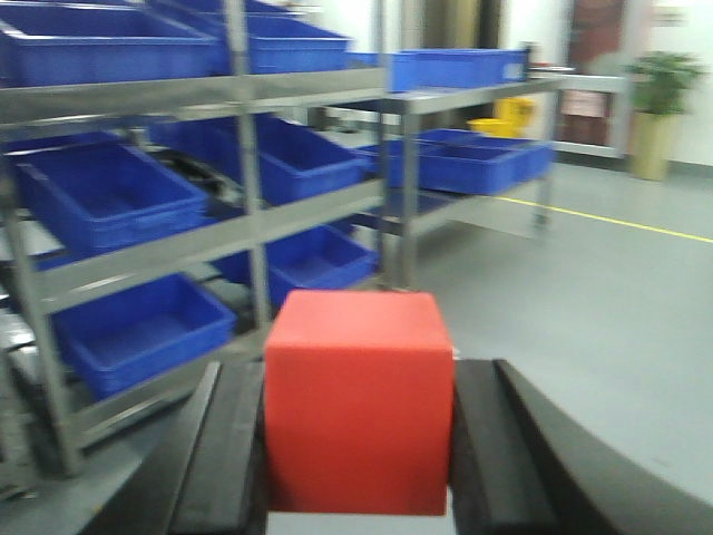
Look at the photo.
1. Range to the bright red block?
It's roughly 0.3 feet from the lens.
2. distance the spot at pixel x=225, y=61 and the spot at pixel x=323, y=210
Just about 2.1 feet.
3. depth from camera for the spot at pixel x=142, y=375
The depth is 5.3 feet.
